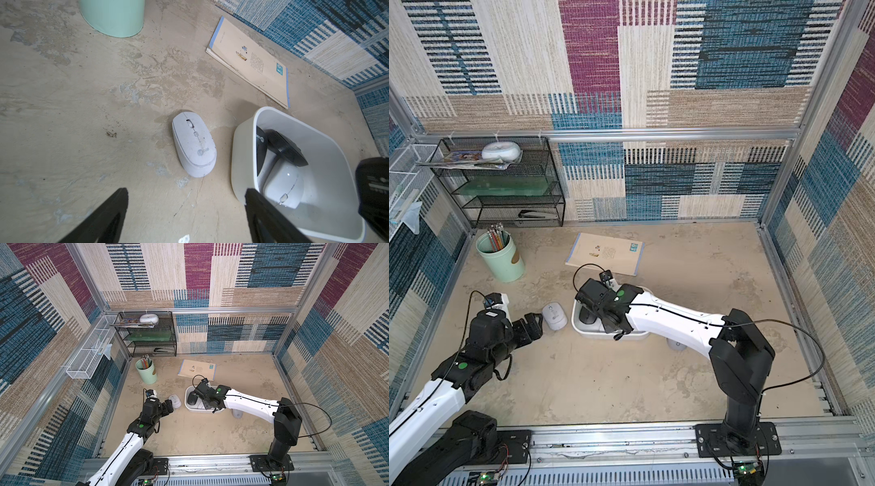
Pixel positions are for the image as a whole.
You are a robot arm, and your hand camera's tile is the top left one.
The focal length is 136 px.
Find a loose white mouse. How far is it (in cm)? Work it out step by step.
Pixel: (193, 144)
Endpoints: (176, 149), (212, 138)
Span in the image = √((212 - 176)² + (149 - 138)²) = 38 px
Actual span ≈ 5.8 cm
Depth = focal length · actual span / span in the image = 136 · 5.8 / 38 = 20.8 cm
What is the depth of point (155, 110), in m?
0.224
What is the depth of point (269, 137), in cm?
25.9
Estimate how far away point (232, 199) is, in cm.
22.3
